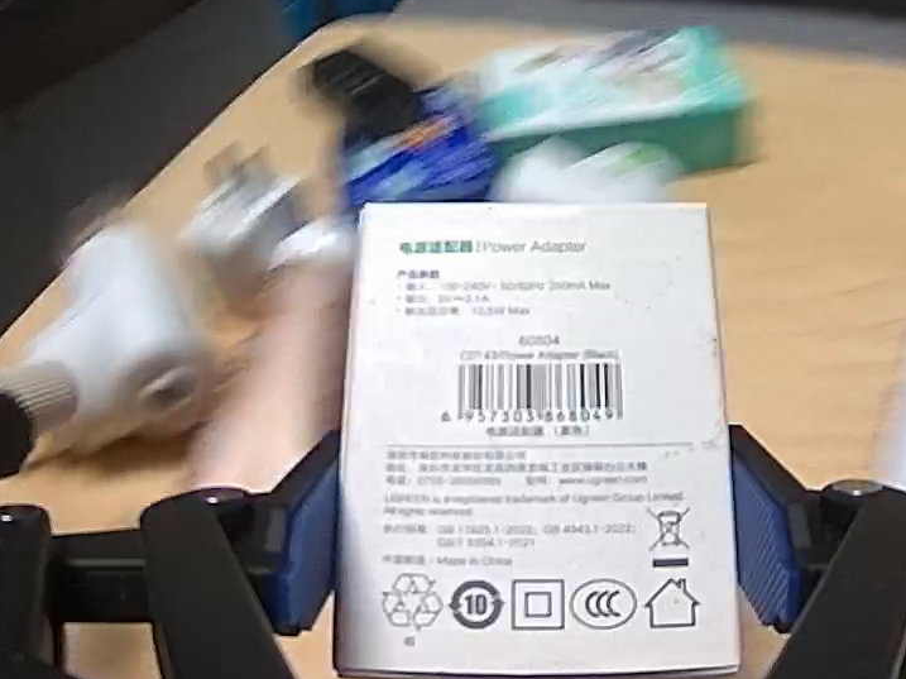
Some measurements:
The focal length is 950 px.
The white power adapter box seen at x=535, y=439 is how far from the camera? Spell it out. five inches
Need depth of the wooden table seen at x=842, y=147 from the camera. Spell it out. fifteen inches
need width of the white power adapter box seen at x=535, y=439
Spell it out. two inches
